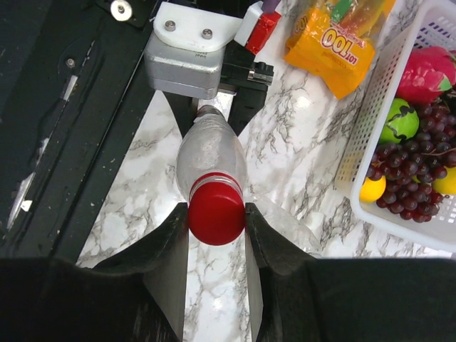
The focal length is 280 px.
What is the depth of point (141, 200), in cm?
42.5
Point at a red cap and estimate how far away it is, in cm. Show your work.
Position in the image: (216, 208)
Endpoints: (216, 182), (216, 245)
Span in pixels = 245 - 182 = 63 px
Real span ~ 3.3 cm
Depth = focal length * real span / span in pixels = 280 * 3.3 / 63 = 14.7 cm
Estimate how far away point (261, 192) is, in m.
0.48
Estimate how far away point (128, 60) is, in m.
0.40
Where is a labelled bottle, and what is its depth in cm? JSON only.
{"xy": [211, 174], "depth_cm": 16.5}
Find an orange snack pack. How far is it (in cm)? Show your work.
Position in the image: (331, 42)
Endpoints: (296, 20), (374, 52)
Span in pixels = sqrt((374 - 296)**2 + (52 - 20)**2) = 84 px
Real span ~ 13.0 cm
Depth = focal length * real span / span in pixels = 280 * 13.0 / 84 = 43.3 cm
